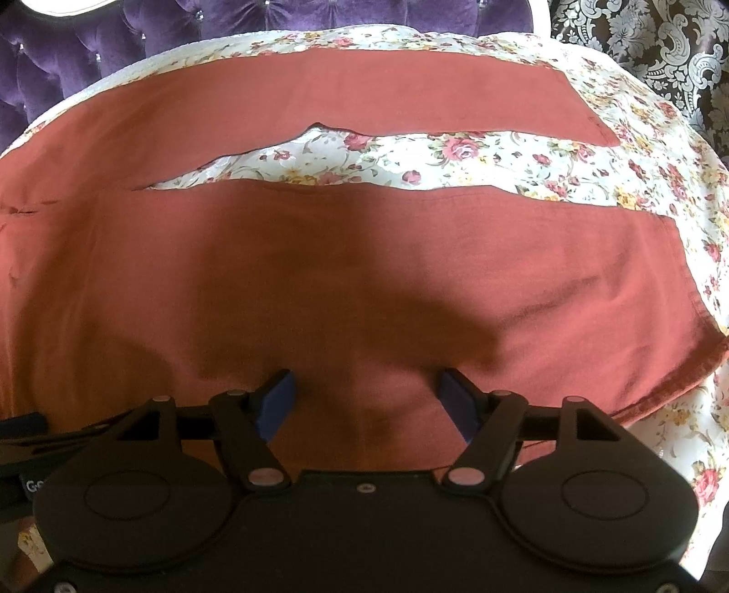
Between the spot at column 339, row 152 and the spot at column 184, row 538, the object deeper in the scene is the spot at column 339, row 152.
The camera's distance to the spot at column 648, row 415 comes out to five inches.
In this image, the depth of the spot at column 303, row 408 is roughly six inches.
